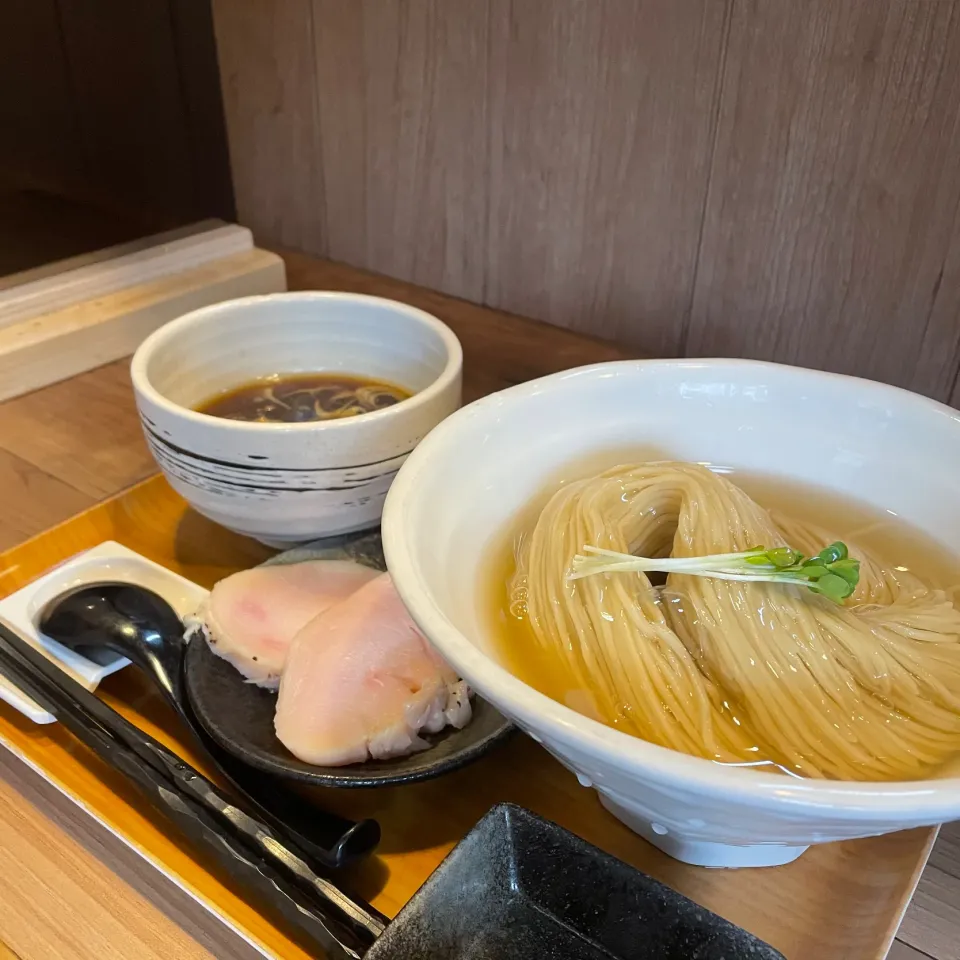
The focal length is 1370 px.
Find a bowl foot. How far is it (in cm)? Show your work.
Pixel: (703, 846)
Opposite edges: (601, 802), (793, 860)
Span in pixels = sqrt((793 - 601)^2 + (860 - 802)^2) = 201 px
Physical span: about 6.3 cm
Distance from the camera = focal length * physical span / span in pixels = 1370 * 6.3 / 201 = 42.9 cm
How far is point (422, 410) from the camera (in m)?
0.516
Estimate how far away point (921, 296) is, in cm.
59.1
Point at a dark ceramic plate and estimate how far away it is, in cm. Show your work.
Pixel: (257, 707)
Opposite edges: (185, 671), (488, 749)
Span in pixels = sqrt((488 - 185)^2 + (749 - 671)^2) = 313 px
Physical span: about 10.5 cm
Distance from the camera = focal length * physical span / span in pixels = 1370 * 10.5 / 313 = 46.0 cm
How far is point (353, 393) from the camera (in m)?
0.600
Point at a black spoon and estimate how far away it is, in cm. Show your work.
Pixel: (162, 664)
Opposite edges: (75, 592), (357, 859)
Span in pixels = sqrt((357 - 75)^2 + (859 - 592)^2) = 388 px
Physical span: about 14.1 cm
Distance from the camera = focal length * physical span / span in pixels = 1370 * 14.1 / 388 = 49.8 cm
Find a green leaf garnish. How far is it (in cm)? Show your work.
Pixel: (739, 567)
Opposite edges: (573, 561), (859, 571)
Span in pixels = sqrt((859 - 573)^2 + (571 - 561)^2) = 286 px
Physical span: about 9.1 cm
Distance from the camera = focal length * physical span / span in pixels = 1370 * 9.1 / 286 = 43.6 cm
